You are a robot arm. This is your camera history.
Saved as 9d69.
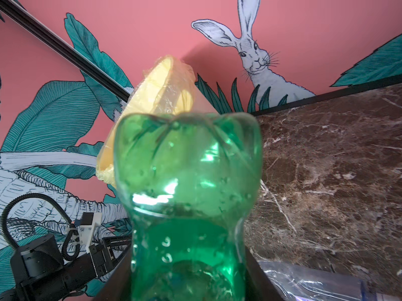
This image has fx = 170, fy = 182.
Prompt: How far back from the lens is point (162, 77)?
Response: 41.1cm

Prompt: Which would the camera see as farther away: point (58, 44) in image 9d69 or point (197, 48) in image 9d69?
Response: Point (58, 44) in image 9d69

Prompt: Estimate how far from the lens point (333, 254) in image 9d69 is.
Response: 27.5cm

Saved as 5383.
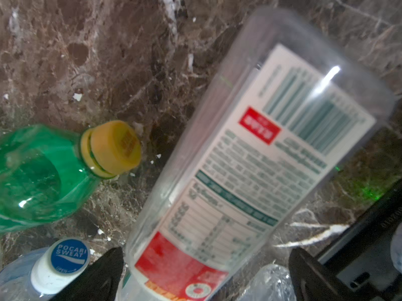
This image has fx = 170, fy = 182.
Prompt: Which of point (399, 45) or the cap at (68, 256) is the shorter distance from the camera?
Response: Point (399, 45)

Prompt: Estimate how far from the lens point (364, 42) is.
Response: 10.3cm

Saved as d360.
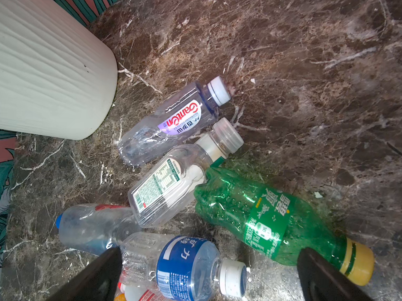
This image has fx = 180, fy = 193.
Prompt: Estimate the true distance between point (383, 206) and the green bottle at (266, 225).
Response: 11.9cm

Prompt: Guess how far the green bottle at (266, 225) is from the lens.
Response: 15.0cm

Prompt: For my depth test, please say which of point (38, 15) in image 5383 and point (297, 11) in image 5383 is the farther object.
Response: Point (38, 15) in image 5383

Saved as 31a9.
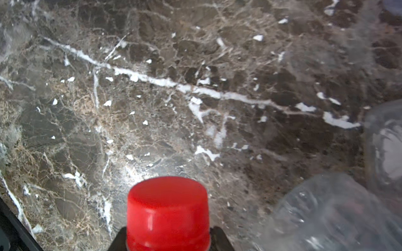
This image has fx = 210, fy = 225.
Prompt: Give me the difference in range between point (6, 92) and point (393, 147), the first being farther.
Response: 7.4cm

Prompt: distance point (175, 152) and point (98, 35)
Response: 13.9cm

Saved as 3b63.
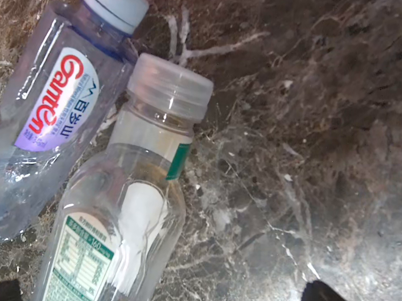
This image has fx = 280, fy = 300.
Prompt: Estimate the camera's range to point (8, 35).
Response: 20.7cm

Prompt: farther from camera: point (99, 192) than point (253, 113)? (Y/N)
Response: N

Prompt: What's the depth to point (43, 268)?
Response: 14.3cm

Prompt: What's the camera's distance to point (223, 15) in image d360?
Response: 28.8cm

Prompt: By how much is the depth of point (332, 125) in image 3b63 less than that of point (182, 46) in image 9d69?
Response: 31.6cm

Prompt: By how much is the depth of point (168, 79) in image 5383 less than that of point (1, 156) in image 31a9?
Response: 10.0cm

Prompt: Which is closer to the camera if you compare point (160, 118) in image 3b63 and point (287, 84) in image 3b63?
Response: Point (160, 118) in image 3b63

